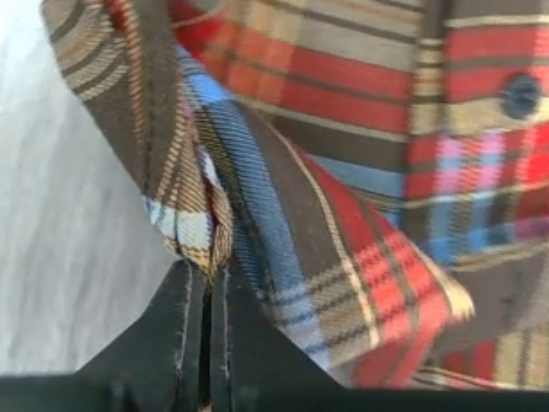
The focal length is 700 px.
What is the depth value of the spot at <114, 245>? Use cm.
20.3
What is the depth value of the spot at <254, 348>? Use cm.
9.7
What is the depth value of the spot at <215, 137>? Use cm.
15.7
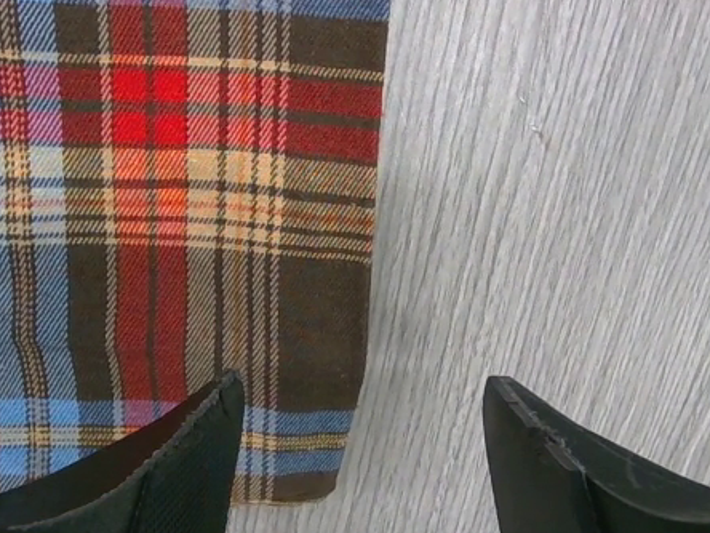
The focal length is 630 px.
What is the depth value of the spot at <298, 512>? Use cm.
18.9
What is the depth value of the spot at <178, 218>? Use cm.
15.8
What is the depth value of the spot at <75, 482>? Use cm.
8.2
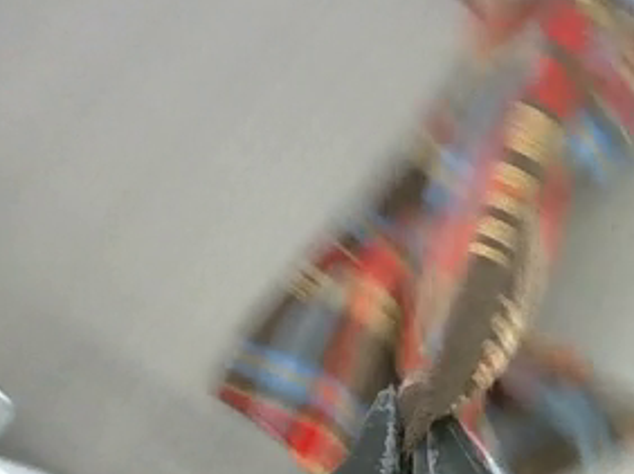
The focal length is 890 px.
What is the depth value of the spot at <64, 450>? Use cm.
57.5
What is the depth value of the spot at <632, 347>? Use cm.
48.9
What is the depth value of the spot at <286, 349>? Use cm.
54.9
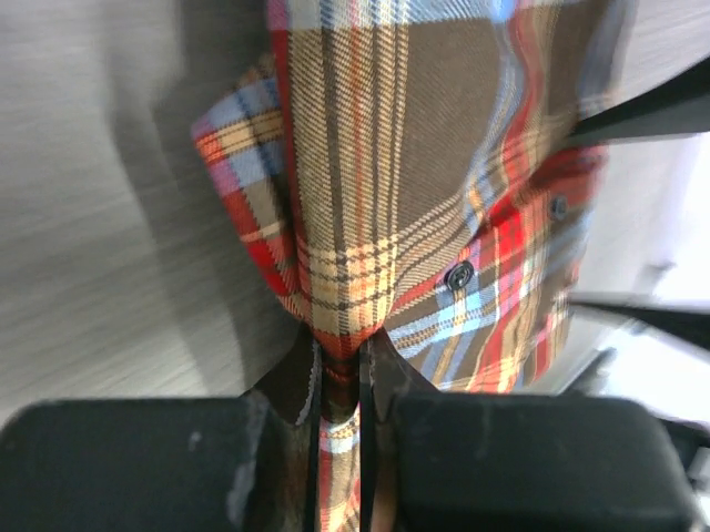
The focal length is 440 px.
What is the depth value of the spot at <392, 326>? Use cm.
15.8
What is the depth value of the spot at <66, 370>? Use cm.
12.4
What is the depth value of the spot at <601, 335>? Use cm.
49.8
